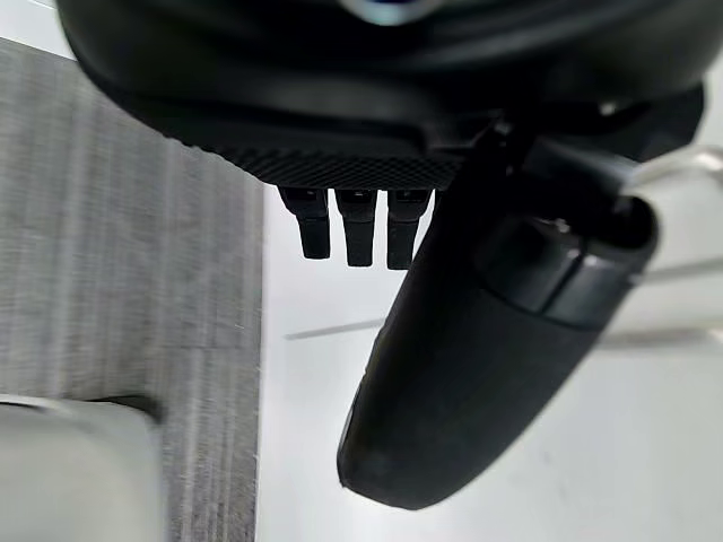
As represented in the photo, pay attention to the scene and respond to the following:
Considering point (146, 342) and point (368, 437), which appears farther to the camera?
point (146, 342)

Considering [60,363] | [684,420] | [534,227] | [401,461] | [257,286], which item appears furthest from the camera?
[257,286]

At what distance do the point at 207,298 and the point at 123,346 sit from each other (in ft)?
0.45

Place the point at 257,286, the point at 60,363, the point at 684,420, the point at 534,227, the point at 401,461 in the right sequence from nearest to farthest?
the point at 534,227, the point at 401,461, the point at 684,420, the point at 60,363, the point at 257,286

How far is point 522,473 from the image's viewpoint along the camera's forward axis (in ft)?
0.66

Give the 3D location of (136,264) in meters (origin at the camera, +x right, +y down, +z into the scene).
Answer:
(-0.390, -0.035, 0.543)

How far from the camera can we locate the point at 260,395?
610 millimetres

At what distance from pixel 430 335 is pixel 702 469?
0.16 m

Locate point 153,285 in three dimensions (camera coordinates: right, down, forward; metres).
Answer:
(-0.367, -0.002, 0.551)

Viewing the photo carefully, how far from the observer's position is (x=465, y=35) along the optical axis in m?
0.04

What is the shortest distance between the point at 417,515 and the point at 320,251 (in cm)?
24.2

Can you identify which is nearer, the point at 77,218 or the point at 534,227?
the point at 534,227

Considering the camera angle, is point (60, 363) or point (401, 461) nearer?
point (401, 461)

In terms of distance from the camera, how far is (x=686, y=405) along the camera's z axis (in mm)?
144

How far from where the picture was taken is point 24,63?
0.49 m

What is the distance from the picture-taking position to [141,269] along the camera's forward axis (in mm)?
546

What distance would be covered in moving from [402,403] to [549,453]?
0.17m

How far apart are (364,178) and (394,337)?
3.9cm

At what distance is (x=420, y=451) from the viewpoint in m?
0.07

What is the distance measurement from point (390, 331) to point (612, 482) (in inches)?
6.72

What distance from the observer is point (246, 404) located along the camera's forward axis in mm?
597

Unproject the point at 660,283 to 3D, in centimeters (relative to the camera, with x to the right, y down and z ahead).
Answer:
(12.7, -0.1, 15.2)

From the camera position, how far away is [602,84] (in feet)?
0.15
